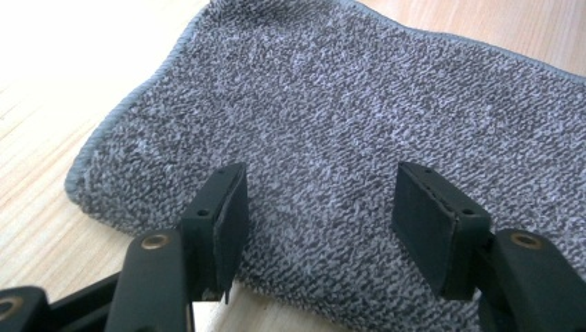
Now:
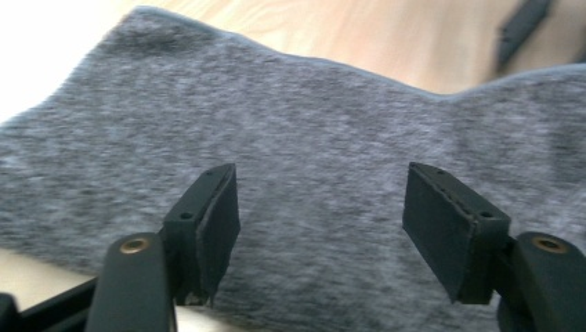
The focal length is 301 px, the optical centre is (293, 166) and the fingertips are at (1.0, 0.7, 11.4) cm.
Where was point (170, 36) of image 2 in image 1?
[284, 4]
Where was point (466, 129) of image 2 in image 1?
out of view
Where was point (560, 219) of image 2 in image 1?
out of view
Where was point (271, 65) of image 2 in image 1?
[397, 41]
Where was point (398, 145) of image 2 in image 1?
[557, 146]
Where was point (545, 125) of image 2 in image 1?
out of view
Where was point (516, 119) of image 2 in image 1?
out of view
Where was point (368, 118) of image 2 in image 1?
[517, 109]
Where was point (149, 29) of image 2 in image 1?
out of view
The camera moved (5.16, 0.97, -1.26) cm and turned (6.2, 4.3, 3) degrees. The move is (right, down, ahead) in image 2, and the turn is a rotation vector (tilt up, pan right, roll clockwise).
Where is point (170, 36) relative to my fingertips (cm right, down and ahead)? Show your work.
Match in image 1: (284, 4)
Lens distortion: small
Without the rotation = (284, 4) rotated by (-6.2, -4.3, -3) degrees = (255, 44)
Shift in x = 255 - 170 = 85 px
Pixels from centre = 255 - 293 = -38 px
Depth = (focal length × move right - pixels from centre × move ahead) / shift = (301 × 5.16 - (-38) × (-1.26)) / 85 = (1553.16 - 47.88) / 85 = 1505.28 / 85 = 17.7 cm
Right of the camera = (x - centre x) × depth / focal length = (170 - 293) × 17.7 / 301 = -7.2 cm
Down from the camera = (y - centre y) × depth / focal length = (36 - 166) × 17.7 / 301 = -7.6 cm
Offset = (right, down, depth) - fingertips = (-7.2, -7.6, 17.7) - (1.0, 0.7, 11.4) = (-8.2, -8.3, 6.3) cm
Would the fingertips close on that exact spot? no
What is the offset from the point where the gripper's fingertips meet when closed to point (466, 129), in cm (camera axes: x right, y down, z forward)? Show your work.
Match in image 1: out of view, so can't triangulate
Estimated depth ≈ 15.1 cm
Right of the camera = (x - centre x) × depth / focal length = (466 - 293) × 15.1 / 301 = 8.7 cm
Down from the camera = (y - centre y) × depth / focal length = (129 - 166) × 15.1 / 301 = -1.9 cm
Offset = (right, down, depth) - fingertips = (8.7, -1.9, 15.1) - (1.0, 0.7, 11.4) = (7.7, -2.6, 3.7) cm
Would the fingertips close on that exact spot? no
